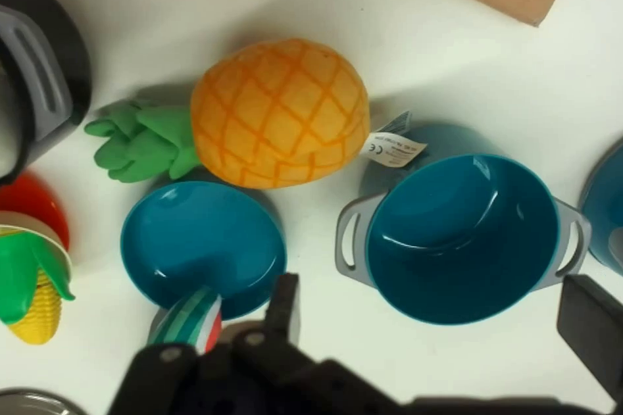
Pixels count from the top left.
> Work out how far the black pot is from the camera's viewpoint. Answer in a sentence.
It's about 210 mm away.
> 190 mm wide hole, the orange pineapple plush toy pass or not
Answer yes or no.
Yes.
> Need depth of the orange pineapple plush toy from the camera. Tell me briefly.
About 237 mm from the camera.
